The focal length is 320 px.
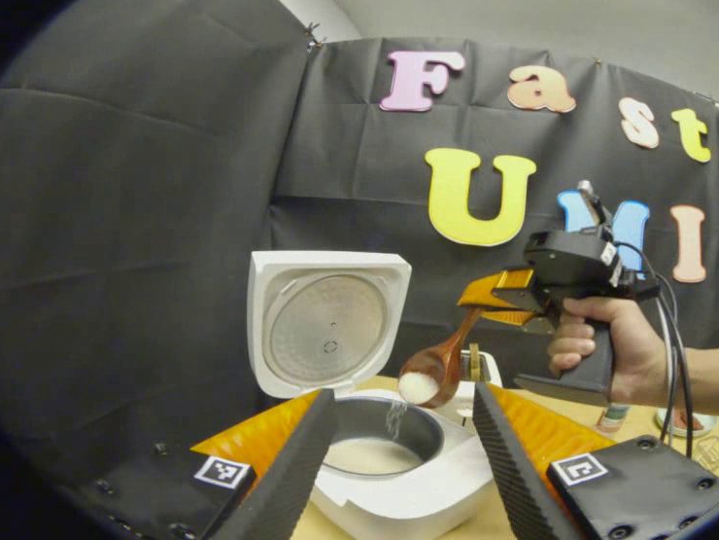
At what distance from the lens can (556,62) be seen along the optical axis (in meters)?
0.743

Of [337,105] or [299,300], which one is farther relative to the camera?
[337,105]

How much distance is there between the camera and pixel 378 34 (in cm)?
199.9

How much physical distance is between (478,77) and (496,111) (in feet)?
0.597

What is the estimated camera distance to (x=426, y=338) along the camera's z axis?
958 millimetres

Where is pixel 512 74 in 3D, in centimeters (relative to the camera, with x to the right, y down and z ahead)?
(52.8, -81.0, 80.8)

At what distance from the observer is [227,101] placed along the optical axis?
0.755 meters

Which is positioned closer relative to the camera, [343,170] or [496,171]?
[496,171]

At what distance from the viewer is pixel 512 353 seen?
0.887 m

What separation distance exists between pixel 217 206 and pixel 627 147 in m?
1.384

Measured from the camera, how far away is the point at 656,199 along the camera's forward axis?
0.683 m

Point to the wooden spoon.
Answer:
(433,375)

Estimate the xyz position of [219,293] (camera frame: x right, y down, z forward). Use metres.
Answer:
(-0.421, 0.081, 0.857)

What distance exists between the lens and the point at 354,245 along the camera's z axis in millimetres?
993

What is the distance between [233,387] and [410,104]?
1237 mm

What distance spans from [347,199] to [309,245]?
0.696ft

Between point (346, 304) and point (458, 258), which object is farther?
point (458, 258)

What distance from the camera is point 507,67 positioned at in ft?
2.670

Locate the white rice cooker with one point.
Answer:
(409,500)
